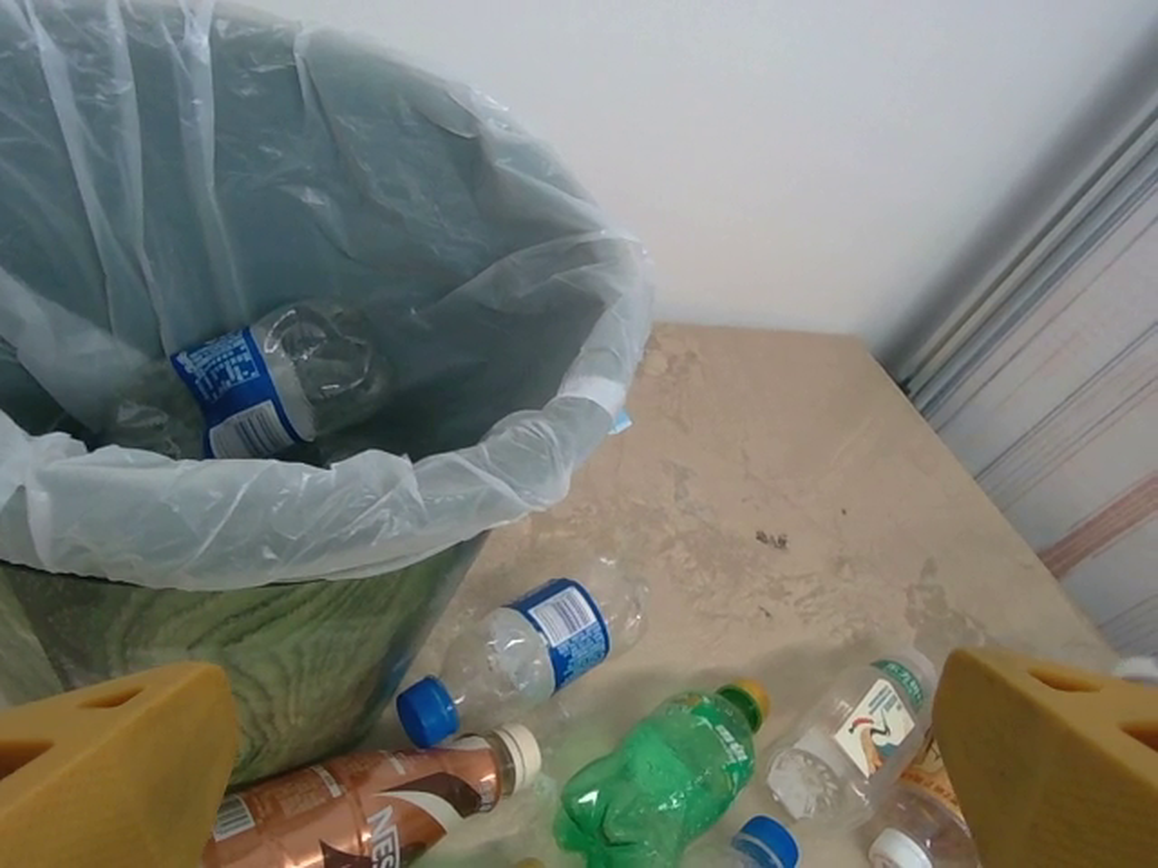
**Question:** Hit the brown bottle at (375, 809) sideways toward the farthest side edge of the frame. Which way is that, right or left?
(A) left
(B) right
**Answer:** B

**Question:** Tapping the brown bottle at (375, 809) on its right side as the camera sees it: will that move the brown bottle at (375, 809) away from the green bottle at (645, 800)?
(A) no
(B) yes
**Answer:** B

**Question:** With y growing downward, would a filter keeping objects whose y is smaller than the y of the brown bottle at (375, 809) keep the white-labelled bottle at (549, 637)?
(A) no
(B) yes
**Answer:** B

